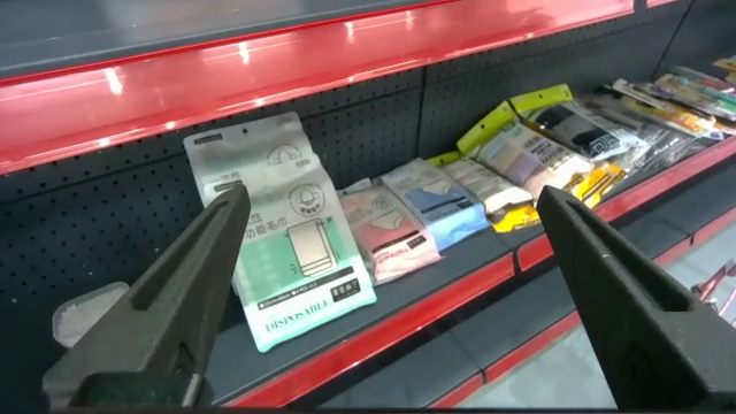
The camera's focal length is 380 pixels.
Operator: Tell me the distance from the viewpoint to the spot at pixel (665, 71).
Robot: 1094 millimeters.
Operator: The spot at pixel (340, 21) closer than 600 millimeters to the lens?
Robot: Yes.
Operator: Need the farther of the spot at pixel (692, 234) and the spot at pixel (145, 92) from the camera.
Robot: The spot at pixel (692, 234).
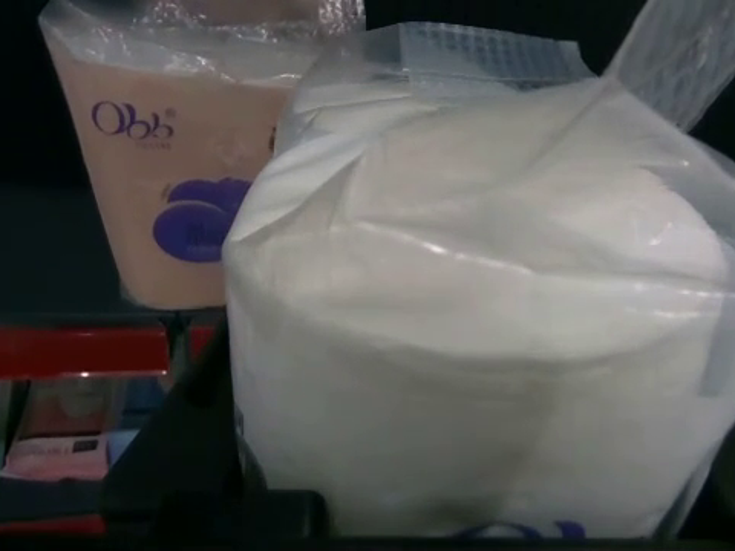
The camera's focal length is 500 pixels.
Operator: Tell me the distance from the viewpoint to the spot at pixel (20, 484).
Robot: 646 millimeters.
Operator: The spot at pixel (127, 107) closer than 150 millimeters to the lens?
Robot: No.
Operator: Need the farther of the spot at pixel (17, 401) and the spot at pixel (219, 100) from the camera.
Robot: The spot at pixel (17, 401).
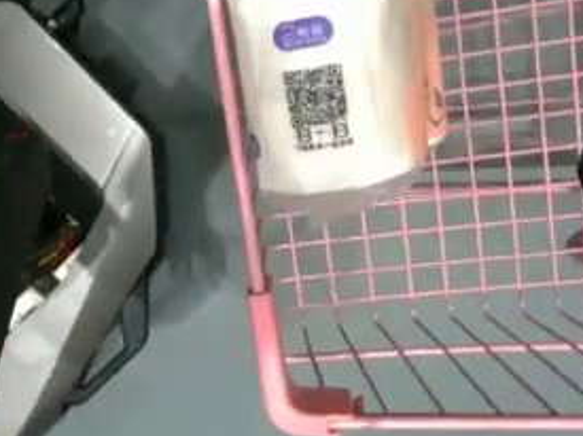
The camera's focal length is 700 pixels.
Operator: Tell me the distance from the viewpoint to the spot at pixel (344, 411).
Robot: 353 millimeters.
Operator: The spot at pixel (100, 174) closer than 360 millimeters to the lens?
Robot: No.
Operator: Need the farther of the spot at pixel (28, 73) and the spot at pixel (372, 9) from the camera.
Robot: The spot at pixel (28, 73).
